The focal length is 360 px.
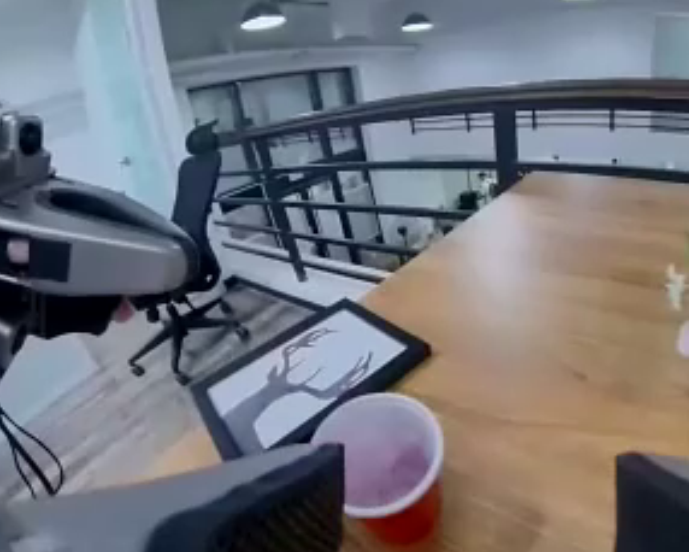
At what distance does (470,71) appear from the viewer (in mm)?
5459

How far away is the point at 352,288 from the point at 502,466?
1742 millimetres

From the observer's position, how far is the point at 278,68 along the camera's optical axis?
545.6 centimetres

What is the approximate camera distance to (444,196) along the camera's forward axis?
217.89 inches

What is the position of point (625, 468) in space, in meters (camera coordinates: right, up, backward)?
(0.063, -0.048, -0.063)

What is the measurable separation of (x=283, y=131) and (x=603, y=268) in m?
1.606

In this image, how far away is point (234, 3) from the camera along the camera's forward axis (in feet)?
14.585

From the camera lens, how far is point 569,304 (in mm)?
341

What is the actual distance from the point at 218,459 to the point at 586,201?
0.688m

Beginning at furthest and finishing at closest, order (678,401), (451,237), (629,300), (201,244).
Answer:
(201,244) > (451,237) > (629,300) > (678,401)

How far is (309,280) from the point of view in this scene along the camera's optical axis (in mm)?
2211

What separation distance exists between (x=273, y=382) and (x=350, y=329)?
99 millimetres

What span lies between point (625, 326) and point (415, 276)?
279 mm

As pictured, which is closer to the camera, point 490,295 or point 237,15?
point 490,295

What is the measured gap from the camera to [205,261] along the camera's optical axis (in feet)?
6.489

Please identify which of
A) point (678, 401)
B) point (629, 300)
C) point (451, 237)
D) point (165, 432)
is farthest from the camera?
point (165, 432)

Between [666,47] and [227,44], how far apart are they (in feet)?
20.604

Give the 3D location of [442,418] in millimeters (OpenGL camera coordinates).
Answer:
(74, -116, -277)

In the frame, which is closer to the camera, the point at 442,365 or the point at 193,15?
the point at 442,365

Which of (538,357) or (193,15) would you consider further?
(193,15)

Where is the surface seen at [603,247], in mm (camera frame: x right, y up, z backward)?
(357, 42, -422)

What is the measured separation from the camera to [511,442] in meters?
0.234

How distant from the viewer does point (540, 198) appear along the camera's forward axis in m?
0.634
